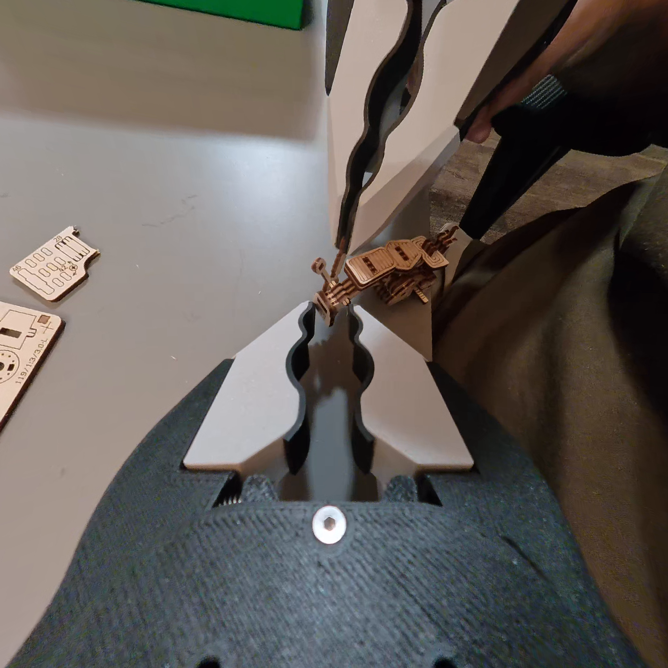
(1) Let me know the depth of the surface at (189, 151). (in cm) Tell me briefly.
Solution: Along the camera's viewing axis, the surface at (189, 151) is 18.9 cm out.
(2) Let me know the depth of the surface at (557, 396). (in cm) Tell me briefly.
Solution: Along the camera's viewing axis, the surface at (557, 396) is 14.0 cm out.
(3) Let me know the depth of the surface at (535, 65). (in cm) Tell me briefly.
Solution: Along the camera's viewing axis, the surface at (535, 65) is 12.6 cm out.
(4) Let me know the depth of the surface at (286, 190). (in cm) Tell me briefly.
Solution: Along the camera's viewing axis, the surface at (286, 190) is 19.3 cm out.
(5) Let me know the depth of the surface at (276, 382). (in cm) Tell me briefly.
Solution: Along the camera's viewing axis, the surface at (276, 382) is 8.6 cm out.
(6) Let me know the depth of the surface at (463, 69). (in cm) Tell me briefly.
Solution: Along the camera's viewing axis, the surface at (463, 69) is 9.9 cm out.
